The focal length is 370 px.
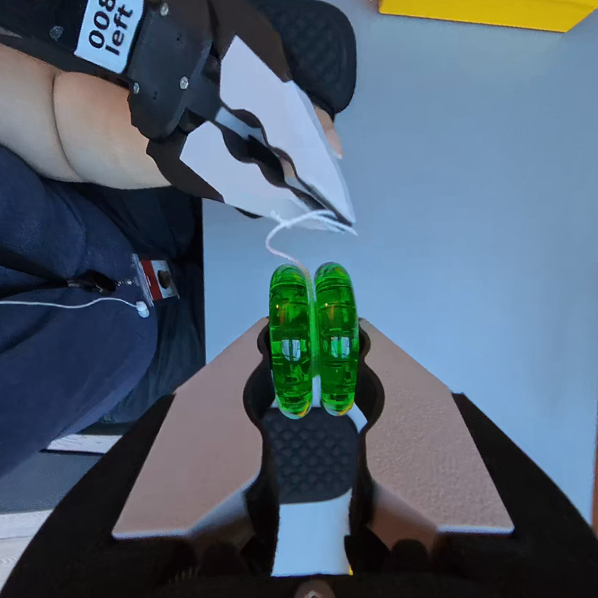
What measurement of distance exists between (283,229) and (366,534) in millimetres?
407

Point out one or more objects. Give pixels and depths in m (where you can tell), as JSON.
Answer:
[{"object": "string", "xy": [270, 238]}, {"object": "grey table", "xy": [474, 196], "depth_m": 0.515}, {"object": "clear green yoyo", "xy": [313, 338]}]

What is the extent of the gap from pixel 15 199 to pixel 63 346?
0.429 feet

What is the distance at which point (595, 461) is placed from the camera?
51.7 cm

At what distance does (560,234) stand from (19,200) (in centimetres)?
63.9

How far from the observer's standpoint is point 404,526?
6.1 cm

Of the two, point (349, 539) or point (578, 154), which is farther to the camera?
point (578, 154)

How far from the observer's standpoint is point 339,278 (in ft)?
0.40

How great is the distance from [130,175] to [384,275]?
314 mm

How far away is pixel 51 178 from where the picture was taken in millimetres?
434

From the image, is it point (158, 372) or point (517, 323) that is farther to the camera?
point (158, 372)

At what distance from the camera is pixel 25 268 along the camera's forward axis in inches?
13.26

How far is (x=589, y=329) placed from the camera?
1.706 feet

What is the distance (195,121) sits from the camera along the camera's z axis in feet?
0.70

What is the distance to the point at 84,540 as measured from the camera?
0.06m

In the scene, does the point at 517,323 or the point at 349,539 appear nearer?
the point at 349,539

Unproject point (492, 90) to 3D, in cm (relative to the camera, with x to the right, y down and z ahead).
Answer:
(26.5, -27.4, 52.3)

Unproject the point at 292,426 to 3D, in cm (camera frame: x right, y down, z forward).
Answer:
(-0.6, 16.8, 45.7)
